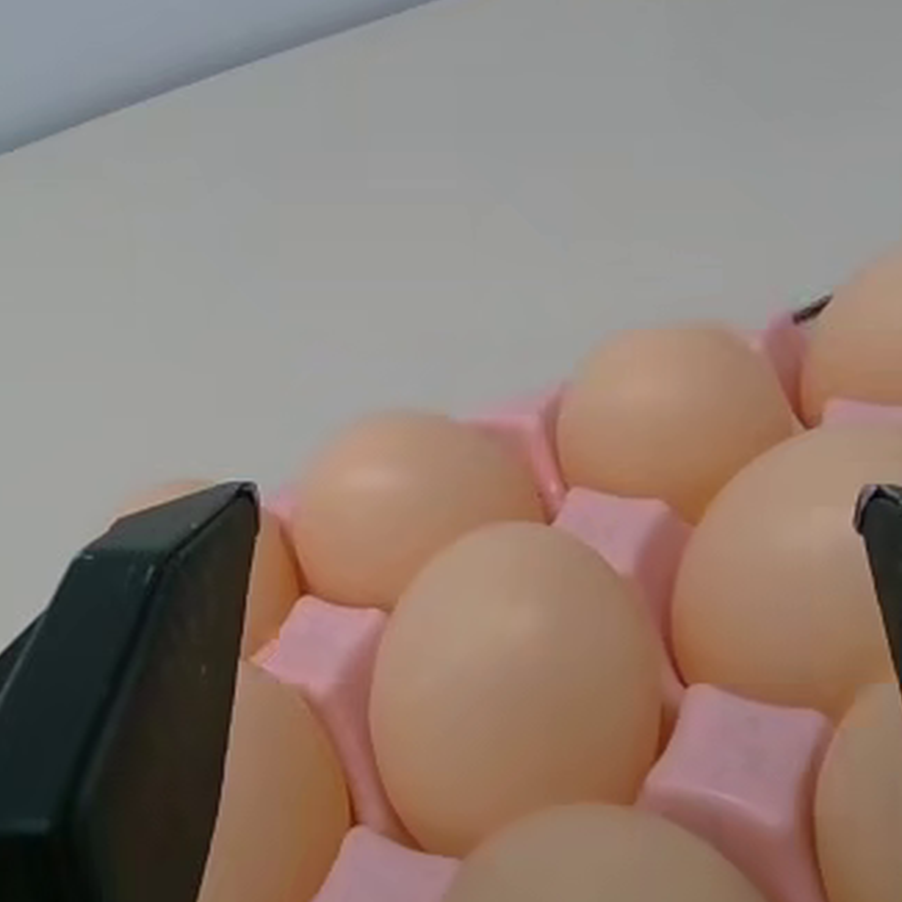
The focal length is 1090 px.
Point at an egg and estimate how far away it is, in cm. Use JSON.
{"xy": [513, 679], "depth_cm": 13.4}
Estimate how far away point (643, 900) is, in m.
0.11
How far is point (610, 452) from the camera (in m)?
0.17
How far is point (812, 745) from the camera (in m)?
0.13
